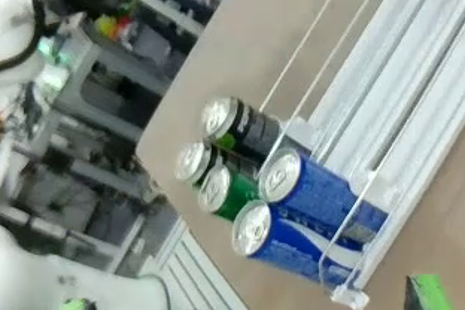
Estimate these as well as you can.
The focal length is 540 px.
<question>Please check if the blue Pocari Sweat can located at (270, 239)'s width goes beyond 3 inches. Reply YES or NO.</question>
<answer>NO</answer>
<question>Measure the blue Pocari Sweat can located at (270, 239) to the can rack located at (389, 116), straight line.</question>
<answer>Roughly 8.7 inches</answer>
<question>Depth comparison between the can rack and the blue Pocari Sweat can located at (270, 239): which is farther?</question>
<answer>The can rack</answer>
